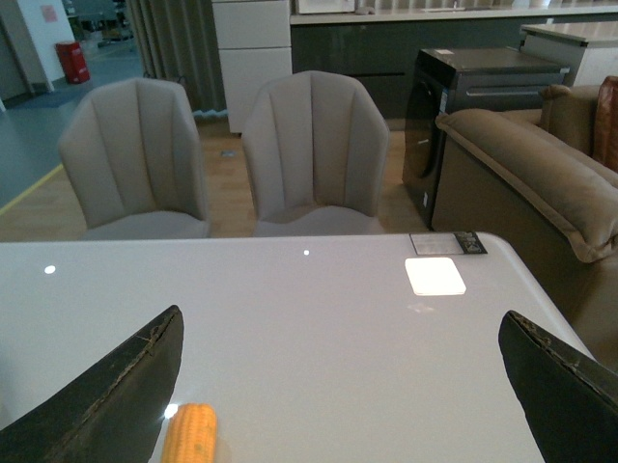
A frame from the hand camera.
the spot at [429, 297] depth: 0.631 m.
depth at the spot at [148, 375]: 0.081 m.
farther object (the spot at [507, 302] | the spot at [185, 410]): The spot at [507, 302].
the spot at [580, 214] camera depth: 0.953 m.
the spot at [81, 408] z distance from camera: 0.065 m.
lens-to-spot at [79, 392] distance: 0.069 m.
